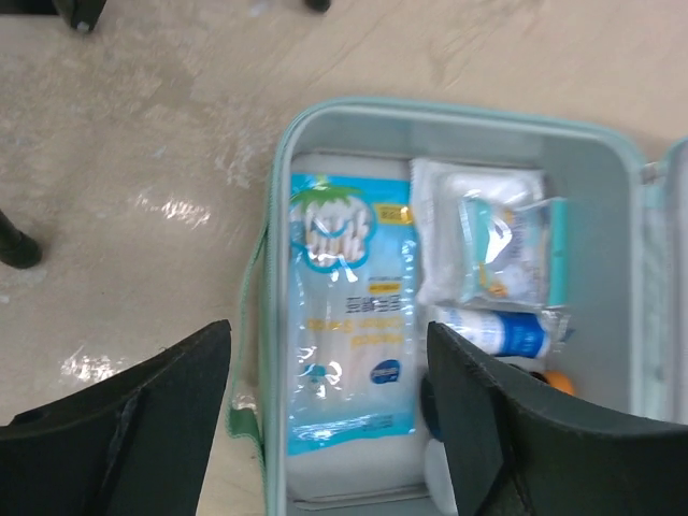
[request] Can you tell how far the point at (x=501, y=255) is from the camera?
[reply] Roughly 0.275 m.
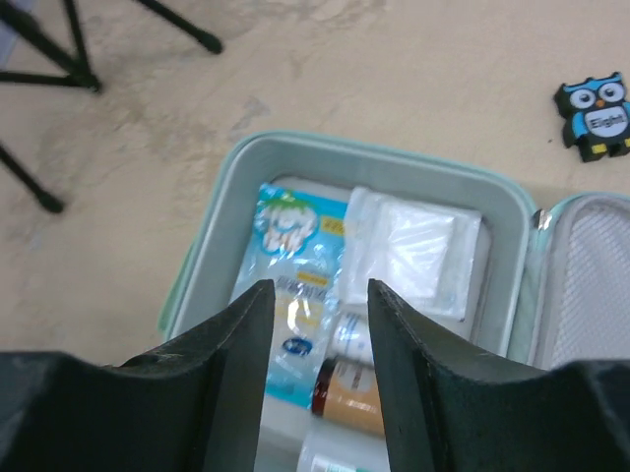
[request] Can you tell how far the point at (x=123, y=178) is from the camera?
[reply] Roughly 0.409 m.
